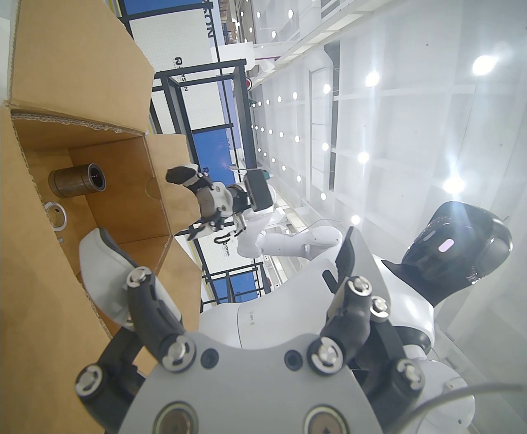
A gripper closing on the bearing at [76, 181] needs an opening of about 5.0 centimetres.
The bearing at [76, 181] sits 32.1 centimetres from the camera.
